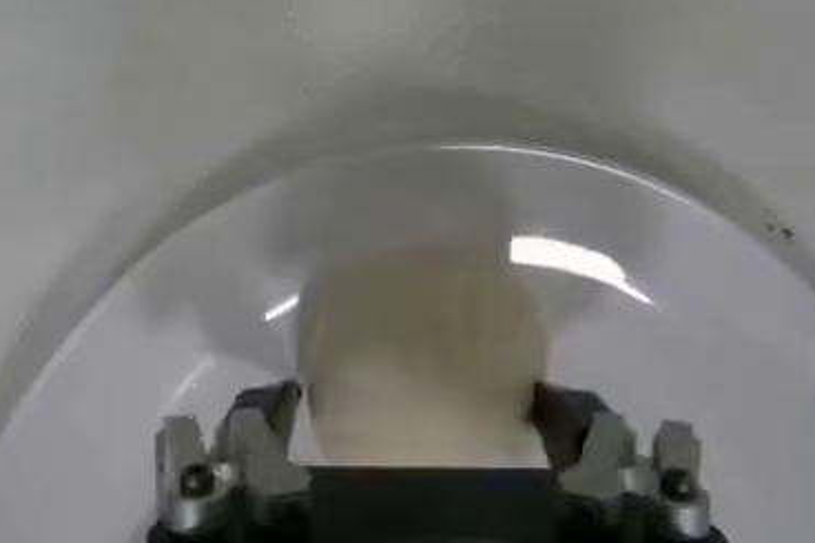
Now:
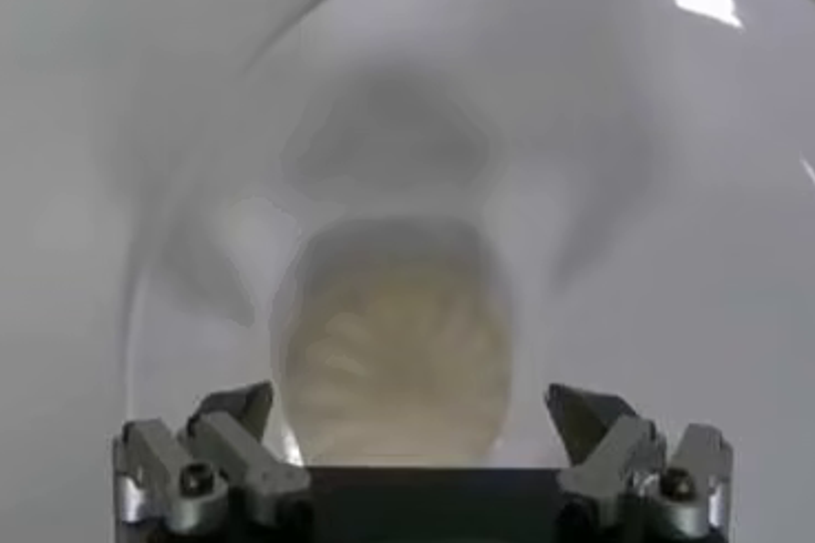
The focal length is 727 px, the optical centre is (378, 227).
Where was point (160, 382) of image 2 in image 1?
out of view
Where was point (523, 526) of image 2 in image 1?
on the gripper
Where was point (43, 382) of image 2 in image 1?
out of view
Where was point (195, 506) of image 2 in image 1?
on the gripper
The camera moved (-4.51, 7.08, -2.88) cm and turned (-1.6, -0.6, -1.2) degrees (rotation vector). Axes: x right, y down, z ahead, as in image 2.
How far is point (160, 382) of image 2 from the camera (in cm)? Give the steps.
Match in image 1: out of view, so can't triangulate
Estimated depth ≈ 25.4 cm
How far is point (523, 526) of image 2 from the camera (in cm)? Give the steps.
Match in image 1: it moves with the camera, so can't triangulate
Estimated depth ≈ 14.6 cm
